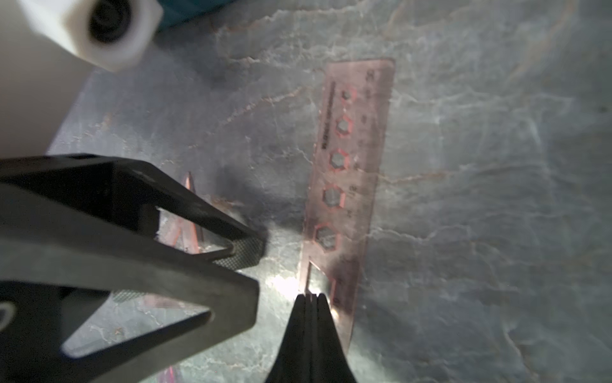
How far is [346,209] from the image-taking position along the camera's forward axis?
3.95 inches

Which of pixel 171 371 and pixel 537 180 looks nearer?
pixel 537 180

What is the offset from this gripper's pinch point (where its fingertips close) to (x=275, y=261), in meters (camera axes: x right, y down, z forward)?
(-0.018, -0.012, 0.024)

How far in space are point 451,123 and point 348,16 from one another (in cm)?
6.5

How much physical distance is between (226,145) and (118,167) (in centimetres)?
5.3

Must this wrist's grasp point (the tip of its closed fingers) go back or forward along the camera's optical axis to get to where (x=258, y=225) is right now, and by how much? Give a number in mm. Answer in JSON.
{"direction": "forward", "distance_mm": 28}

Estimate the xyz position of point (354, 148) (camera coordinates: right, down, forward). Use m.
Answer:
(0.022, -0.016, 0.098)

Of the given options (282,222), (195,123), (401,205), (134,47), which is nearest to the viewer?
(134,47)

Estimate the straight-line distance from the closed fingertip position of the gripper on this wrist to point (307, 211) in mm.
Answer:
42

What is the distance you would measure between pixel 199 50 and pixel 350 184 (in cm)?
13.3

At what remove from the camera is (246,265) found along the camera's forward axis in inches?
4.49

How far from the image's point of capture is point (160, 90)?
0.165m

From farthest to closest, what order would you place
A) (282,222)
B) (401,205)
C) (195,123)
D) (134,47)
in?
(195,123) → (282,222) → (401,205) → (134,47)

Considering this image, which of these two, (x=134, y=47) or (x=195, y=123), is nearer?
(x=134, y=47)

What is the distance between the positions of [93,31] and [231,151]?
0.075m

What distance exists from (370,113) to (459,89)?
1.29 inches

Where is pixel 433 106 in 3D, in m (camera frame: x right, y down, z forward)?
(0.050, -0.029, 0.084)

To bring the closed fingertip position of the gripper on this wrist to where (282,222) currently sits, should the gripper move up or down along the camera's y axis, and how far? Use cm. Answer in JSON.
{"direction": "up", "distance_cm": 3.3}

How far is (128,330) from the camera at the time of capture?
19.0cm

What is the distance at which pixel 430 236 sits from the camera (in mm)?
85

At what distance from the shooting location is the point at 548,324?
0.231ft

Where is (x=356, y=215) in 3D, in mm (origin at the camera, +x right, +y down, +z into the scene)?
(23, 12, 98)

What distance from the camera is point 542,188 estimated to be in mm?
71

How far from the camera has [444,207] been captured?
0.272 feet

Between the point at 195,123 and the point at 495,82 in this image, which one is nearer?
the point at 495,82

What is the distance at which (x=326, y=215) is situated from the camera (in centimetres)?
10.5

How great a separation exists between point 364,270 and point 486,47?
9.3 centimetres
